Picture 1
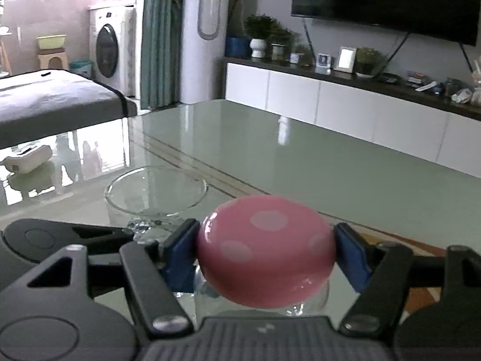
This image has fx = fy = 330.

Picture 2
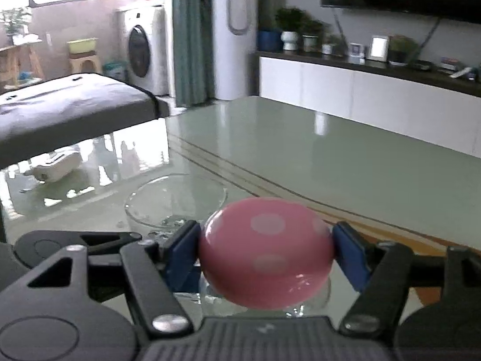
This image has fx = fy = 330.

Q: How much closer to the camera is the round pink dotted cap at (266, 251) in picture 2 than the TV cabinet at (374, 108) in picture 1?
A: 158.0 cm
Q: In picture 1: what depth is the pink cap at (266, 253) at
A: 11.4 cm
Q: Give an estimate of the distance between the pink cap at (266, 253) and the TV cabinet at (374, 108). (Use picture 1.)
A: 171.1 cm
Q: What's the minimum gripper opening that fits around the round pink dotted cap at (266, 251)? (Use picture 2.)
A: 5.2 cm
